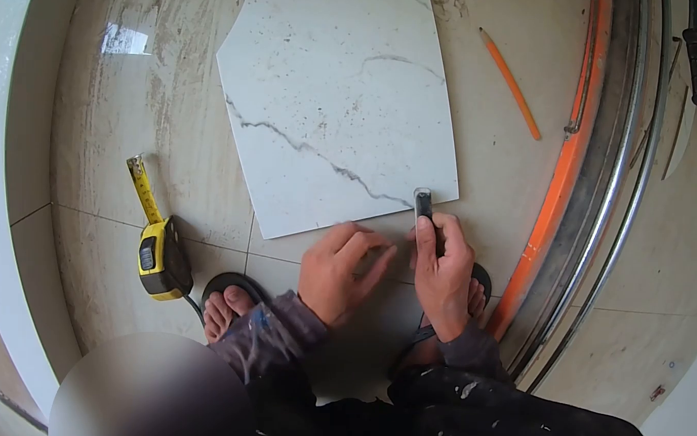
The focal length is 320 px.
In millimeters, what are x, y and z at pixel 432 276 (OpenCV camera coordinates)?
(93, 64, 338)

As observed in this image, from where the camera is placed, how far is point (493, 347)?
33.3 centimetres

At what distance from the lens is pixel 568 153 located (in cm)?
37.2

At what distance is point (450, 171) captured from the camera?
364 millimetres

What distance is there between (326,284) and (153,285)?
20.3cm

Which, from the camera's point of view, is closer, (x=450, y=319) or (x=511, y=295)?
(x=450, y=319)

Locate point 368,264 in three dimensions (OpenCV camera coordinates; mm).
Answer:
(23, 53, 357)

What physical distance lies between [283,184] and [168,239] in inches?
6.06

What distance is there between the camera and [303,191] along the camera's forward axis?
361 millimetres

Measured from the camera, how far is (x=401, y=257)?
1.317 ft

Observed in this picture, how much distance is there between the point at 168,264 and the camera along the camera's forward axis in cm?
32.1

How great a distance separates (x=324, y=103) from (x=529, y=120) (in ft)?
0.895

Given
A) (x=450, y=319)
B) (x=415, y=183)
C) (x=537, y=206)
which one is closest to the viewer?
(x=450, y=319)

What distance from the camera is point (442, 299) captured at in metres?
0.334

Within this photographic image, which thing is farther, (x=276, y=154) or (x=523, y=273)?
(x=523, y=273)

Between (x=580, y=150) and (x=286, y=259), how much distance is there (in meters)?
0.442

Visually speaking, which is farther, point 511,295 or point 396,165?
point 511,295

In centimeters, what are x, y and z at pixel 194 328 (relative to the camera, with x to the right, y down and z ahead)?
(-23.6, 16.4, 41.7)

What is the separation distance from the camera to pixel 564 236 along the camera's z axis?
1.339ft

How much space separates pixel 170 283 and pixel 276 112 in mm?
227

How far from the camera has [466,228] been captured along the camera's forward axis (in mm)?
411

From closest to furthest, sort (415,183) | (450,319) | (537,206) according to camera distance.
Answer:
(450,319) → (415,183) → (537,206)

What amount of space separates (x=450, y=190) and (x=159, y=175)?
362 mm
